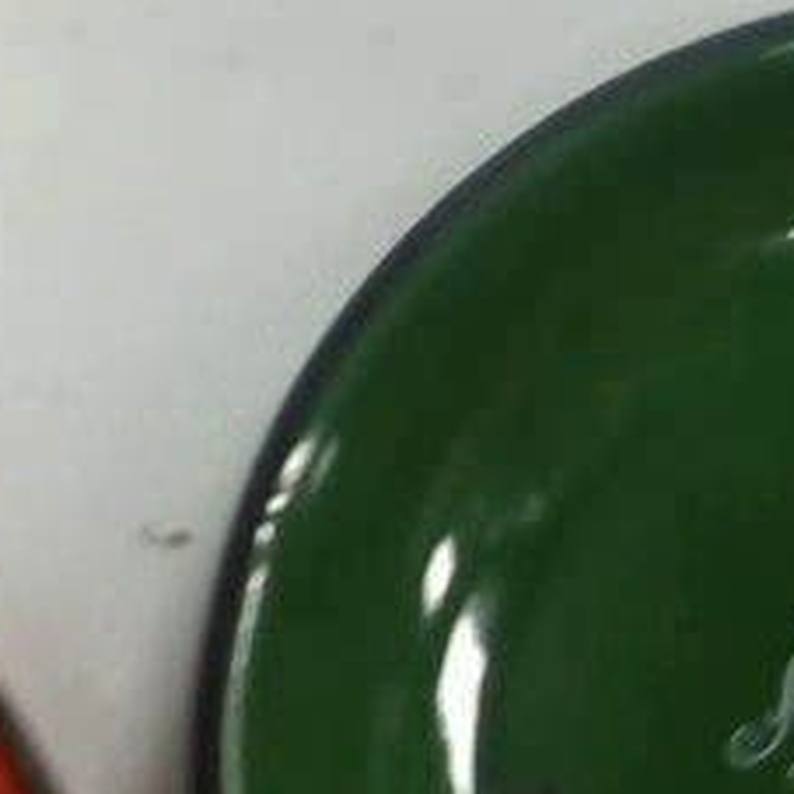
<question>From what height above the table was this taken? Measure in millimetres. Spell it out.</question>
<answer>Three hundred three millimetres</answer>
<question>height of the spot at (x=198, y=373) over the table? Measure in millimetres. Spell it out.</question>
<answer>Zero millimetres</answer>
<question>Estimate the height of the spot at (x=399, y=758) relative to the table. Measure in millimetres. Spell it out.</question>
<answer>Sixteen millimetres</answer>
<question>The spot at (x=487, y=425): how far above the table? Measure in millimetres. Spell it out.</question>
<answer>Eighteen millimetres</answer>
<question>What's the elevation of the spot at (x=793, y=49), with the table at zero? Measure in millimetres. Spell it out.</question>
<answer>Thirty-two millimetres</answer>
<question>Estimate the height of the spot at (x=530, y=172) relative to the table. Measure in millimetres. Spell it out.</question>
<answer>Thirty-five millimetres</answer>
